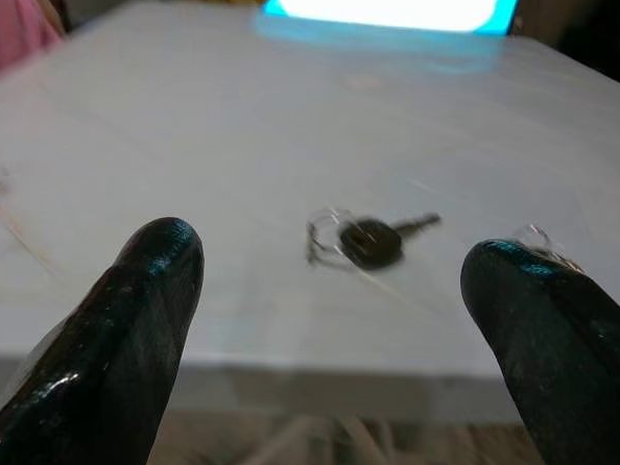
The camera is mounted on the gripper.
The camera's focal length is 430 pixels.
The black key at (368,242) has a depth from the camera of 9.4 inches.
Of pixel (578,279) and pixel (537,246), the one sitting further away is pixel (537,246).
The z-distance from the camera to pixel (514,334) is 3.3 inches.
